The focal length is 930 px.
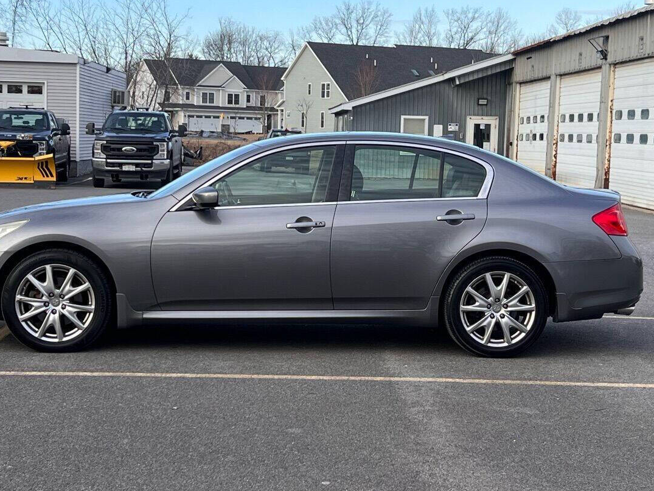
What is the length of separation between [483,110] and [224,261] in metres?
29.9

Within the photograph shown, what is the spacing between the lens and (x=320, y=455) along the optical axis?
173 inches

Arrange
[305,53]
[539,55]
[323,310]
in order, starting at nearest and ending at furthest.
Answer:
[323,310] < [539,55] < [305,53]

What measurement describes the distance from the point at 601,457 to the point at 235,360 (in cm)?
268

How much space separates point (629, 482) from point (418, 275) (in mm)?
2436

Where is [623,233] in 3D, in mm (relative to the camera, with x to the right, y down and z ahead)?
(2087, -84, 6576)

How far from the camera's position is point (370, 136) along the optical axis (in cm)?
660

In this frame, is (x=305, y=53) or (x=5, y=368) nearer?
(x=5, y=368)

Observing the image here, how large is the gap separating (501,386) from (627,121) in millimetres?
17757

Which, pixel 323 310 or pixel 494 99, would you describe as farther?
pixel 494 99

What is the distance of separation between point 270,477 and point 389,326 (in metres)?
3.45

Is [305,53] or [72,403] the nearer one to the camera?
[72,403]

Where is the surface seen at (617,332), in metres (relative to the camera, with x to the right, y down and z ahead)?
(2.34, 0.70, 7.54)

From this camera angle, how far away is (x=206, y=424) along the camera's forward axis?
4.83 m

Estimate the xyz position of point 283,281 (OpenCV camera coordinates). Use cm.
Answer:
(-29, 24, 625)

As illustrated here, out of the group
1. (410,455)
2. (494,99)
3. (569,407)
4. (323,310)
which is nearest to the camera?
(410,455)

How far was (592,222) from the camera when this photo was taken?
6.46m

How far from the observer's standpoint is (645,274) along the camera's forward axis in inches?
425

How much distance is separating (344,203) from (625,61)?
1765 centimetres

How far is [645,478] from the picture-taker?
420 centimetres

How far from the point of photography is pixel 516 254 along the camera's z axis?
642cm

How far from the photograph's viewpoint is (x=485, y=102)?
113 ft

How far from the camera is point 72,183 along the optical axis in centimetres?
2671
